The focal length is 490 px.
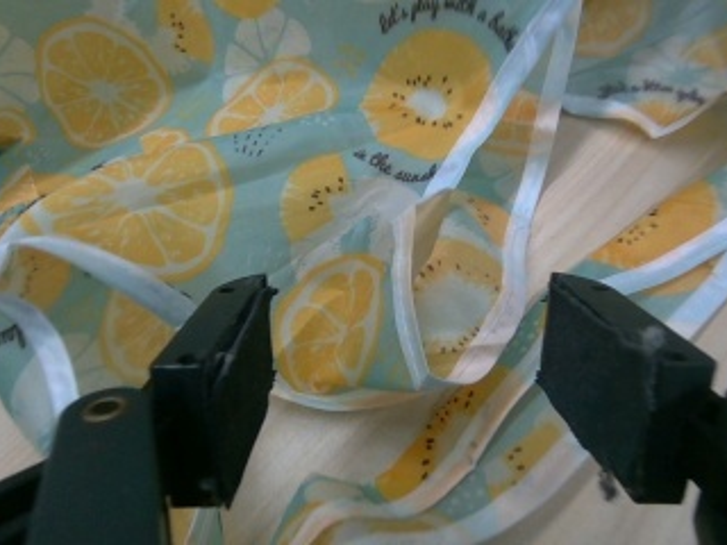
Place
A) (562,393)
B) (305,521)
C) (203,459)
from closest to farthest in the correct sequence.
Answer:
1. (203,459)
2. (562,393)
3. (305,521)

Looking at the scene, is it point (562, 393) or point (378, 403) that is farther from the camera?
point (378, 403)

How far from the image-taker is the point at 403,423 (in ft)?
0.463

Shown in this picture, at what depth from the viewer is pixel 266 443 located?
5.64 inches

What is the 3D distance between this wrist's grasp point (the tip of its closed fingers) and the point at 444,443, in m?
0.048

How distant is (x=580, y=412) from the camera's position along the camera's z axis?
0.088 metres

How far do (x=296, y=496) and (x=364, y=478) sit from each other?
19 millimetres

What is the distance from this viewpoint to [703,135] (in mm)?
180

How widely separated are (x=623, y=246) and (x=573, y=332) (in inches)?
3.40

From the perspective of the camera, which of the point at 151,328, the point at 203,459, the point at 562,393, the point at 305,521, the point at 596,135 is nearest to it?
the point at 203,459

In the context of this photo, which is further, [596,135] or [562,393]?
[596,135]

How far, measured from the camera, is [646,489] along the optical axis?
0.237ft

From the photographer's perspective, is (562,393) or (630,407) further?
(562,393)

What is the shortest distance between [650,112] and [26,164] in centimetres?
24.1

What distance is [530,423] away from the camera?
13.6 centimetres

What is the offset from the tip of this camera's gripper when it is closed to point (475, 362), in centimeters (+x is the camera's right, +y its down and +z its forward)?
(2.0, 1.7, 2.3)

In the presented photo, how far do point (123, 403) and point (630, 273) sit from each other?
148 mm

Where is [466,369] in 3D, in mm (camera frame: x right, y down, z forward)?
(28, 27, 135)

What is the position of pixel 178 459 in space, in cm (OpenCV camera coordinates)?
(-2.6, 2.7, 7.0)

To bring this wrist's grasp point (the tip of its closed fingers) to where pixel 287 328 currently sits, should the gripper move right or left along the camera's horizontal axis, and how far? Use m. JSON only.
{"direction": "left", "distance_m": 0.033}

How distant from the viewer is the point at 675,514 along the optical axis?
119 millimetres

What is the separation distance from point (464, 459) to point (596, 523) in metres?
0.035

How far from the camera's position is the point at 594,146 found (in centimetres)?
18.3

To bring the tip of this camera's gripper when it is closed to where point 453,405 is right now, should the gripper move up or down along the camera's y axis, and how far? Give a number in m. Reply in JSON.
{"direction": "down", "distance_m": 0.031}

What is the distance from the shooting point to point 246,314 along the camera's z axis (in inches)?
3.43

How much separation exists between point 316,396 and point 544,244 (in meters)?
0.090

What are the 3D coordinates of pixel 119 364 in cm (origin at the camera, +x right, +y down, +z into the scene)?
(-7.2, 2.7, 14.5)
